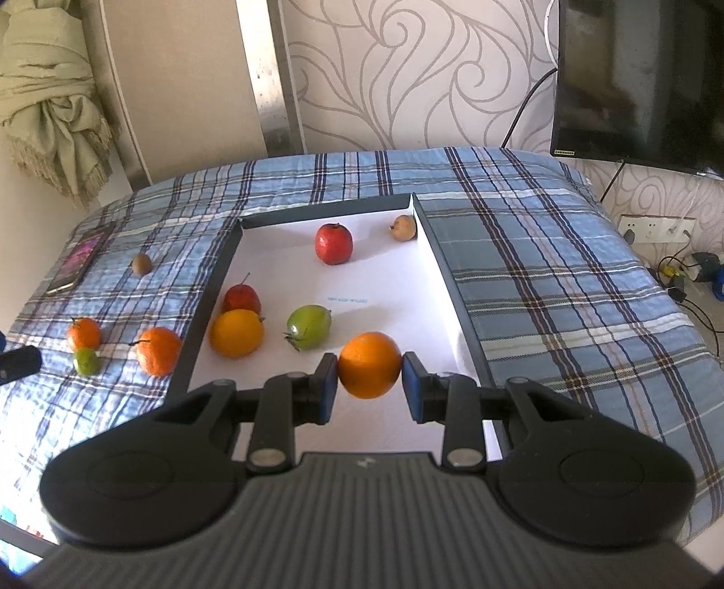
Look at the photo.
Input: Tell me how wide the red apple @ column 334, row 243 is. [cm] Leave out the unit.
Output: 3
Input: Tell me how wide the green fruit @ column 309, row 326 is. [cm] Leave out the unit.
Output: 3
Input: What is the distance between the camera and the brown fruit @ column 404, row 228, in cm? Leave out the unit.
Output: 30
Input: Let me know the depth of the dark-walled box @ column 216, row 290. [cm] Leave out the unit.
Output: 24
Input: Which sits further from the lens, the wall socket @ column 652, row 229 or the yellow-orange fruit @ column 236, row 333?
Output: wall socket
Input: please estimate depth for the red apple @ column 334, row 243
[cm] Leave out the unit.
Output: 28
